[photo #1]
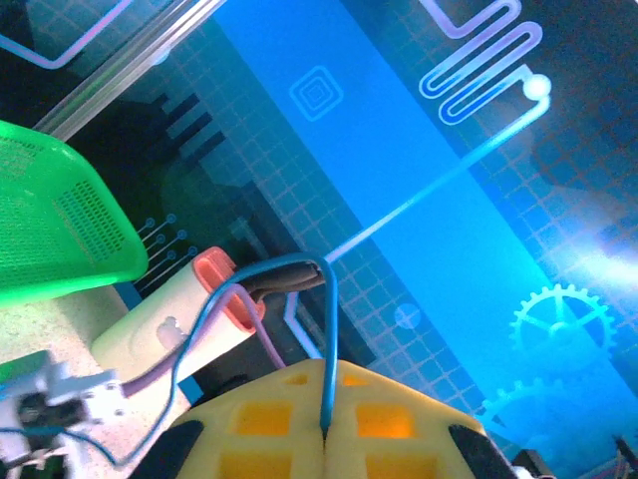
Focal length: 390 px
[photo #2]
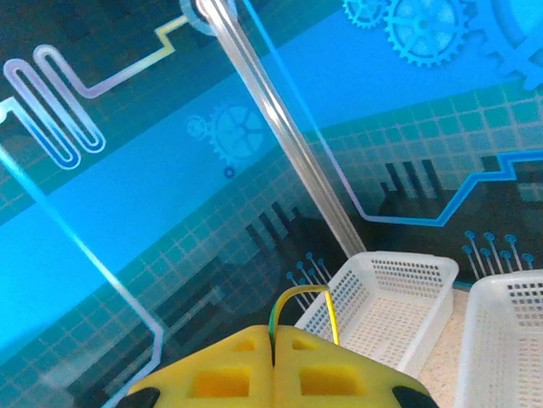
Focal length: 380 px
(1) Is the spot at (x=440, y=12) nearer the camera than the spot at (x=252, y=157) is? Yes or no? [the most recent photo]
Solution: Yes.
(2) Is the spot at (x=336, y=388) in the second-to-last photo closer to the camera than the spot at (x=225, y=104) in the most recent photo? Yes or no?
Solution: Yes.
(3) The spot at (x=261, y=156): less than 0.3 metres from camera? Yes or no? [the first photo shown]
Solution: No.
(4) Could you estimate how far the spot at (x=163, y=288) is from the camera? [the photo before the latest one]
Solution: Approx. 0.521 metres.
